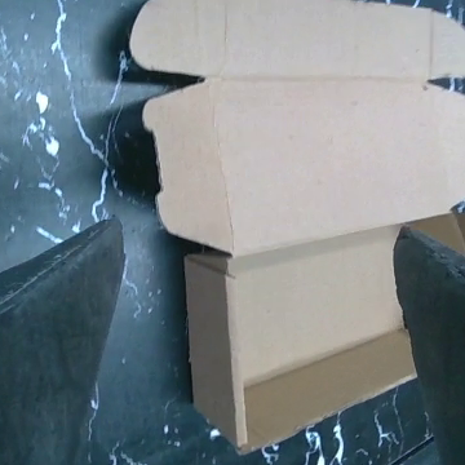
How far apart are the fingertips and the box @ x=315, y=141? Tell me briefly. -> Around 14.6cm to the box @ x=315, y=141.
